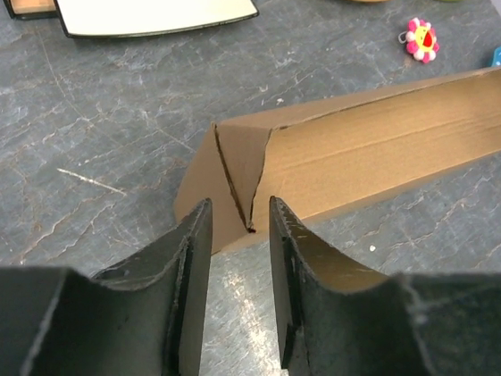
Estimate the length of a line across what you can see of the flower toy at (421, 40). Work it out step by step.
True size ~ 6.3 cm
Opposite edges: (408, 26), (436, 55)
Apparent size = sqrt((436 - 408)**2 + (55 - 26)**2) = 40 px
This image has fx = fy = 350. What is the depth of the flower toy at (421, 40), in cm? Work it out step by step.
Distance from the camera = focal length * true size / apparent size = 350 * 6.3 / 40 = 55.1 cm
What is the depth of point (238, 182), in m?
0.171
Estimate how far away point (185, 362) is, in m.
0.081
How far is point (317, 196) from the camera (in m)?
0.186
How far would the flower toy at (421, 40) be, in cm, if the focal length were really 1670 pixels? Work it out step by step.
Distance from the camera = focal length * true size / apparent size = 1670 * 6.3 / 40 = 263.0 cm
